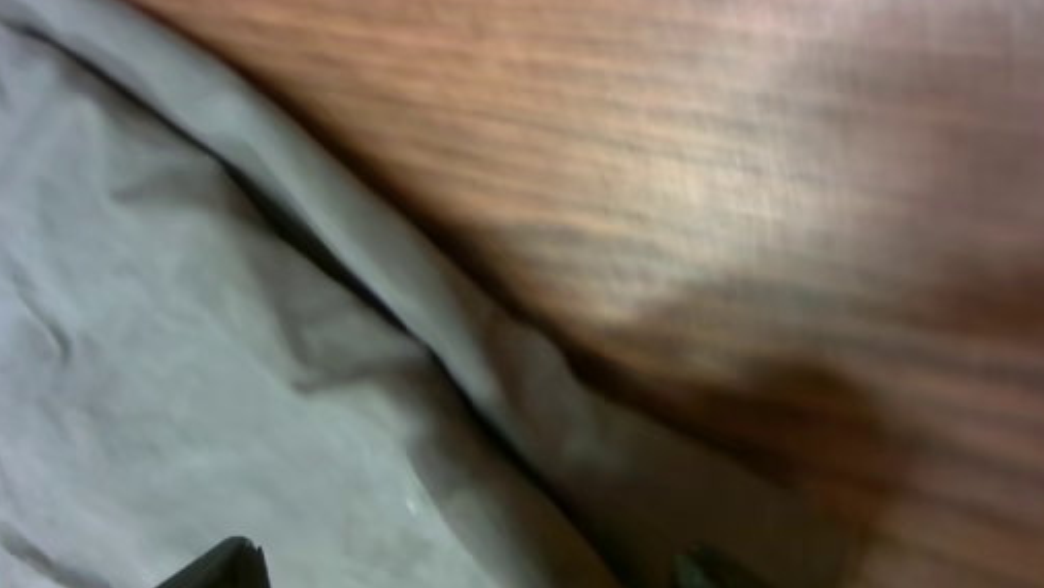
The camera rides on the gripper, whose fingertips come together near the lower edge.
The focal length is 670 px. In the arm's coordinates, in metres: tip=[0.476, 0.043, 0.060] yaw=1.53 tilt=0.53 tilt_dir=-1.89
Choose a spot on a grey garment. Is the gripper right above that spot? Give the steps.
Grey garment: pixel (145, 395)
Where the gripper would land: (604, 420)
Gap right in the picture ≈ -0.153 m
Gap up in the picture ≈ -0.023 m (measured in the arm's xy plane; from this camera angle, the point appears above the landing spot)
Picture right, in the arm's axes = (cos(yaw), sin(yaw)) = (cos(1.53), sin(1.53)) = (0.041, 0.999)
Picture up, in the arm's axes = (-sin(yaw), cos(yaw)) = (-0.999, 0.041)
Move = gap right × picture right + gap up × picture up = -0.153 × (0.041, 0.999) + (-0.023) × (-0.999, 0.041) = (0.017, -0.154) m
Target = tip + move = (0.476, 0.043) + (0.017, -0.154) = (0.493, -0.111) m
Length of the move = √(0.017² + (-0.154)²) = 0.155 m
Lined up (within 0.02 m)? 0.155 ≥ 0.02, so no
